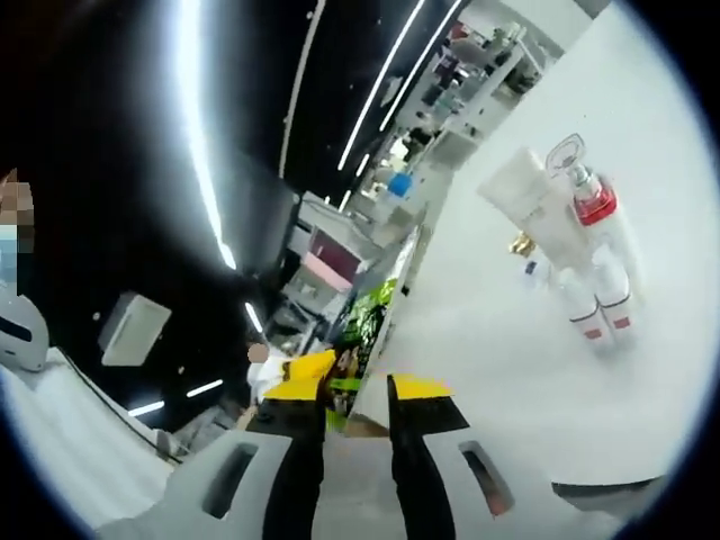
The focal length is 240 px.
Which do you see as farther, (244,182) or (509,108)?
(509,108)

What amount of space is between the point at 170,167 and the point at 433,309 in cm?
244.7

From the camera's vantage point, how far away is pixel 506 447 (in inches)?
6.37

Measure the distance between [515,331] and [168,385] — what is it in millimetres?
5113

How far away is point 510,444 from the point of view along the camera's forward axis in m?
0.160

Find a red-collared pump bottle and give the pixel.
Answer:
[594, 208]

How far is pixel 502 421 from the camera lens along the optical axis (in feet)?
0.635

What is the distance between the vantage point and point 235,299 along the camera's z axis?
386.6 centimetres

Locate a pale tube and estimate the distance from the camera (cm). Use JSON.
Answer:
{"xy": [530, 200], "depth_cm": 14.2}

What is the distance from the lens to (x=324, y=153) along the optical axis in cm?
438.8

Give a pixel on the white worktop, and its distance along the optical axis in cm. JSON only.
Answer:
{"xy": [530, 372], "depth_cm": 20.2}

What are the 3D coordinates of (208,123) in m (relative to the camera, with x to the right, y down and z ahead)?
(-1.534, -1.544, 1.769)

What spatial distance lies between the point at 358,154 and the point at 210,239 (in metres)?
3.468

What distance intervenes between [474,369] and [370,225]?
3.865 m

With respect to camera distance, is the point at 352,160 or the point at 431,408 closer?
the point at 431,408

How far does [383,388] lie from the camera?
1.707 feet

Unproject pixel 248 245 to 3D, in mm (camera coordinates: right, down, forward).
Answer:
(-489, -117, 999)

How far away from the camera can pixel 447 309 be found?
48.9cm

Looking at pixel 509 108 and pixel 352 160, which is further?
pixel 352 160

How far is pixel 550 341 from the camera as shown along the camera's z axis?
0.197 metres
